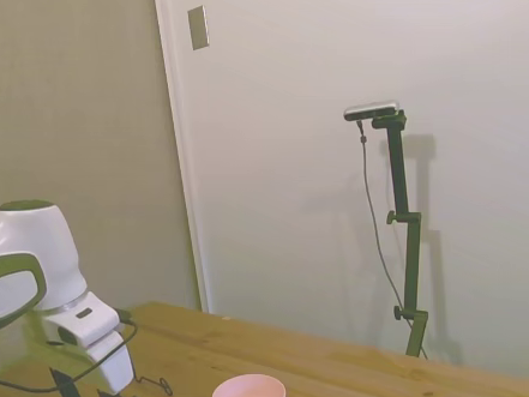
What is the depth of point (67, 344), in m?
0.61
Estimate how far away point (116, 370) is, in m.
0.60
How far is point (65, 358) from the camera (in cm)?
65.1
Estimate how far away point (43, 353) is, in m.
0.69
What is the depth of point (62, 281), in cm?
59.4
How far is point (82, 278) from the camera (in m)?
0.63
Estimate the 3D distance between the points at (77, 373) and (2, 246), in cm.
21.2
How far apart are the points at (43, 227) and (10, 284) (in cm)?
8.1
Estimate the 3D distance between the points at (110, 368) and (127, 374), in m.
0.03
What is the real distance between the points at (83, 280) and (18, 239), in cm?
11.0
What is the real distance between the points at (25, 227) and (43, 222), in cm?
2.2
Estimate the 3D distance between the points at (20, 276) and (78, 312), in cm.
9.9
